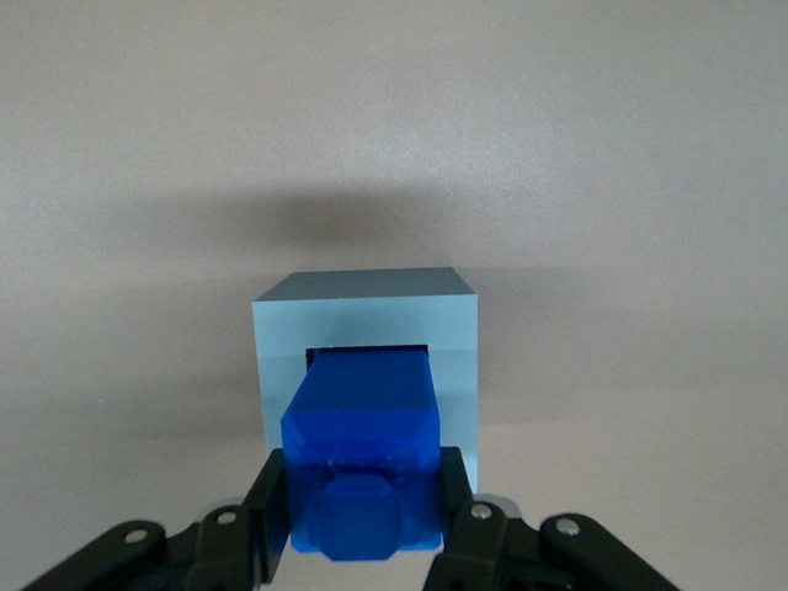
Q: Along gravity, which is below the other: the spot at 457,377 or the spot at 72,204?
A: the spot at 72,204
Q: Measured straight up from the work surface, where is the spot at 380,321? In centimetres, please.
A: roughly 7.7 cm
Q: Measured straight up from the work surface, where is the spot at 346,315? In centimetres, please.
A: roughly 7.7 cm
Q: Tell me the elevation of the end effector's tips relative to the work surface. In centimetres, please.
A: roughly 11.9 cm
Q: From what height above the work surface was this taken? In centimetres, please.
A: roughly 26.2 cm
